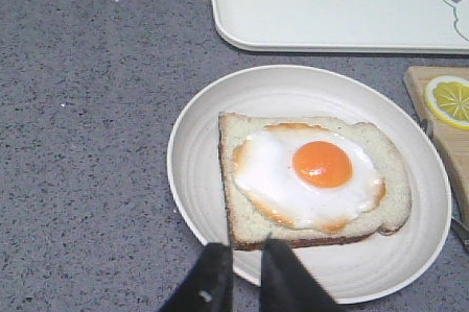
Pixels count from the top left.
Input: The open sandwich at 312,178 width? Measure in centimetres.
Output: It measures about 13.5 centimetres.
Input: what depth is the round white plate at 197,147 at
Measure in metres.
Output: The round white plate at 197,147 sits about 0.369 metres away.
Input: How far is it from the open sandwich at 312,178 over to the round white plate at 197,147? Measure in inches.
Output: Roughly 3.4 inches in a straight line.
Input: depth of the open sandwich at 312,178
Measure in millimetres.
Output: Depth: 345 millimetres.
